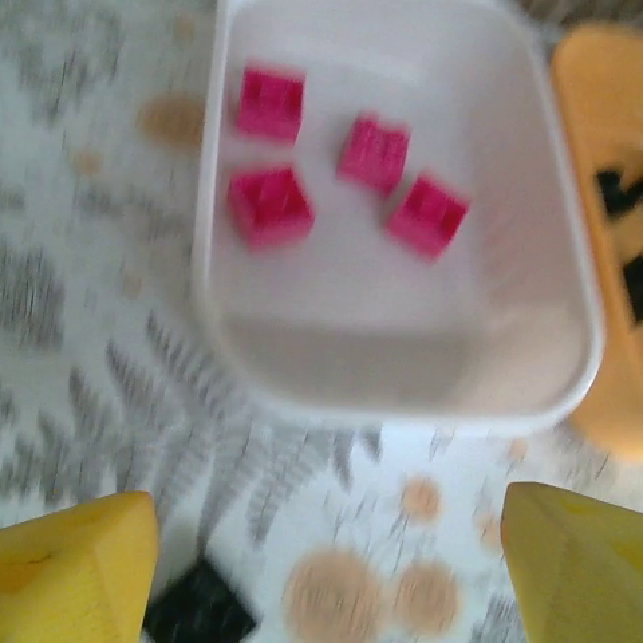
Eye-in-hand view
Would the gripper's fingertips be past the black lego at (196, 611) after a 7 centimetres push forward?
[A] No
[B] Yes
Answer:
[B]
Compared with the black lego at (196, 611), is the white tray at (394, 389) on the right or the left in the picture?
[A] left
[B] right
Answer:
[B]
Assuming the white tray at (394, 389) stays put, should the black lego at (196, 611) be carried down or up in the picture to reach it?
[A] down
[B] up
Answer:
[B]
